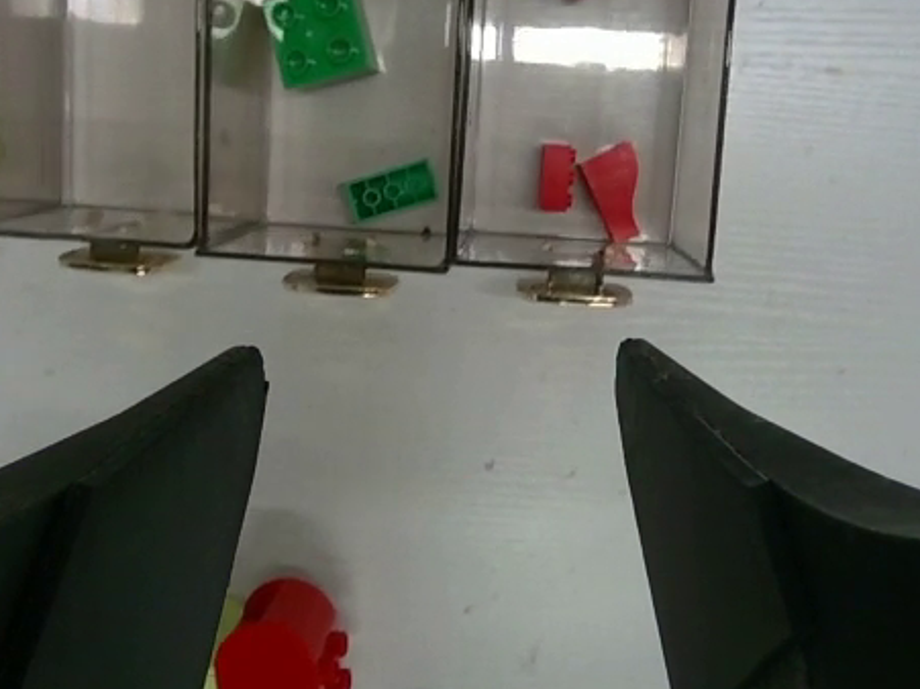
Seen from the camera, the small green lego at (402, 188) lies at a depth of 29 centimetres.
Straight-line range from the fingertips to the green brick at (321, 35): 17 centimetres.
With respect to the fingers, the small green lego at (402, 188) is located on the left.
